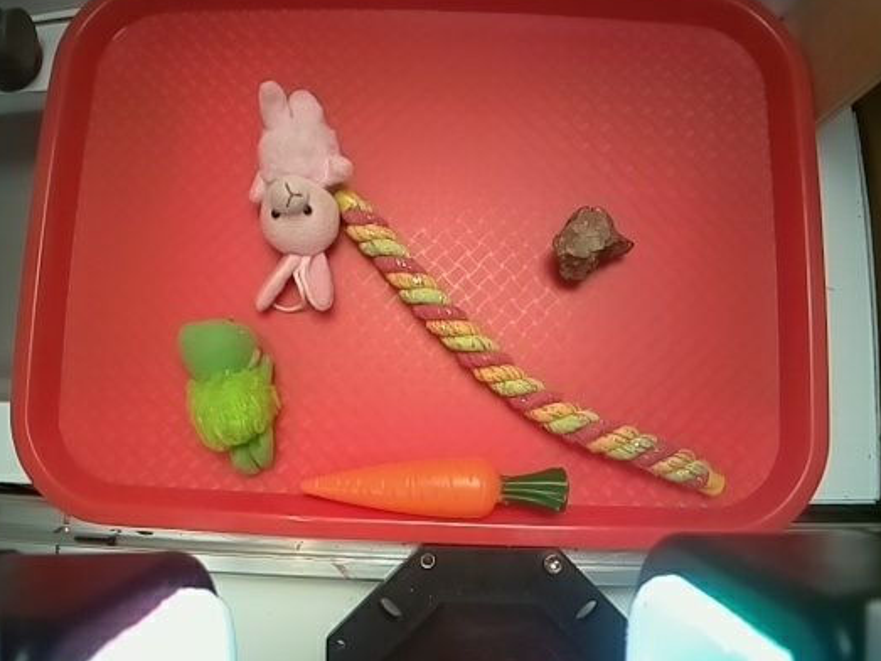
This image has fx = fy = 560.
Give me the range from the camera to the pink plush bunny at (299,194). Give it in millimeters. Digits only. 270
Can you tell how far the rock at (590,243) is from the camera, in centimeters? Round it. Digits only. 27
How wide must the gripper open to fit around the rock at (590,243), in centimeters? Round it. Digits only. 3
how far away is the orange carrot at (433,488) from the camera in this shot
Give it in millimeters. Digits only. 263
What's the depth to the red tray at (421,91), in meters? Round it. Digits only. 0.30
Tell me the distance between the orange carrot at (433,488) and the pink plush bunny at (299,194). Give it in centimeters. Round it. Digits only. 16
